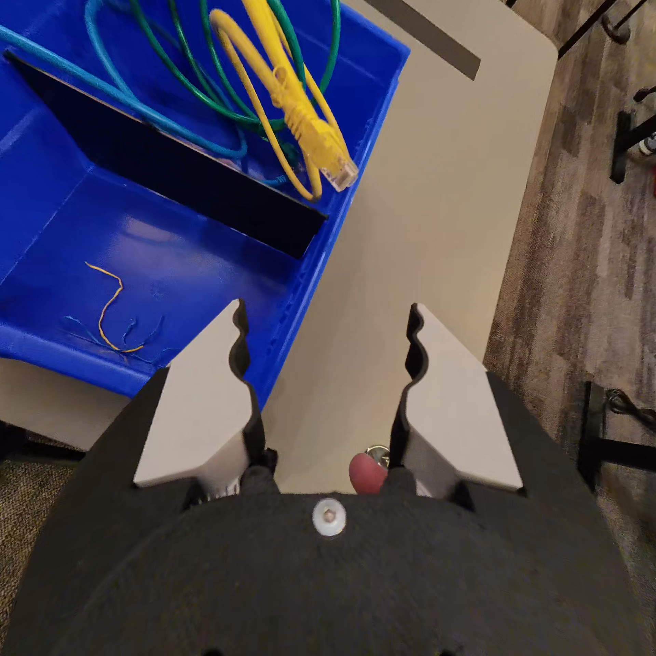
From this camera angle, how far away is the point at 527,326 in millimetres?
1214

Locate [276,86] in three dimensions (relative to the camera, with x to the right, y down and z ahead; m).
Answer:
(-0.025, -0.117, 0.133)

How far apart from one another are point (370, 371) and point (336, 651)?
8.80 inches

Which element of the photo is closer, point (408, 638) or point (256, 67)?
point (408, 638)

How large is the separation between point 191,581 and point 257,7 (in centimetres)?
20.3

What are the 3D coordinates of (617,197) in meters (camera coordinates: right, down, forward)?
(1.658, -0.748, 1.576)

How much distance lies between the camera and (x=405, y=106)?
13.16 inches

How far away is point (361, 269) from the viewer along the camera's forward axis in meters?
0.28

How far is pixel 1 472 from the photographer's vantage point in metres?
0.68

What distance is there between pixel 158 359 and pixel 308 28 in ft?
0.90

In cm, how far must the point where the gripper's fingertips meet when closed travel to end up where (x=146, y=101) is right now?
26.7

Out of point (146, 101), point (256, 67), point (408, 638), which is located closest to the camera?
point (408, 638)

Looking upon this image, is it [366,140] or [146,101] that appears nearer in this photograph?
[366,140]

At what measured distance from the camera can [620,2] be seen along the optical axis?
6.770 feet

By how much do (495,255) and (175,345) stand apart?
1.148 ft

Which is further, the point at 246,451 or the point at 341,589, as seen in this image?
the point at 246,451

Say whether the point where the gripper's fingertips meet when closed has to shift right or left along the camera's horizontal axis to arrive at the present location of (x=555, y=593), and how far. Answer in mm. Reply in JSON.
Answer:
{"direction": "right", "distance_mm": 34}

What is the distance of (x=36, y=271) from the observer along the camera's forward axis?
202 mm

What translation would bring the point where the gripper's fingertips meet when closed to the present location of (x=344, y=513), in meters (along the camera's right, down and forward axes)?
(0.003, 0.049, -0.102)

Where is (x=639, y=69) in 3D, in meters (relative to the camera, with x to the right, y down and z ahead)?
(2.201, -1.827, 1.947)

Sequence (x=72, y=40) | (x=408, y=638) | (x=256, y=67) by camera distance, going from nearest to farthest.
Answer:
(x=408, y=638) → (x=256, y=67) → (x=72, y=40)

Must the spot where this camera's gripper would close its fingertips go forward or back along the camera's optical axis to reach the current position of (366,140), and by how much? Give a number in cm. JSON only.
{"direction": "forward", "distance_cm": 3.4}

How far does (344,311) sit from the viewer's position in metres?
0.26

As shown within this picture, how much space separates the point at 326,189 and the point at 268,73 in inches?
5.19

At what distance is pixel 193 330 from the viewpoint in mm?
221

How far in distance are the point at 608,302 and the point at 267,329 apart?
1.86 m

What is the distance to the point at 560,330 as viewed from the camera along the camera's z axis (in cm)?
125.9
